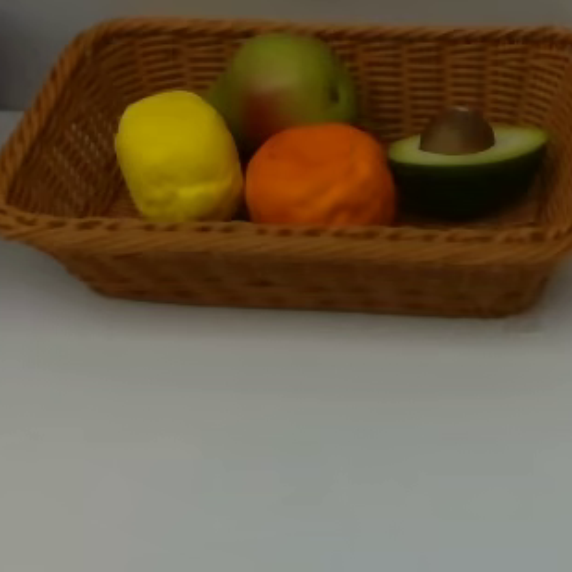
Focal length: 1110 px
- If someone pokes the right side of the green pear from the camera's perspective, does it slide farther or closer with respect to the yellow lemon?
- Closer
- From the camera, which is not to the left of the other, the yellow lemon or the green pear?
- The green pear
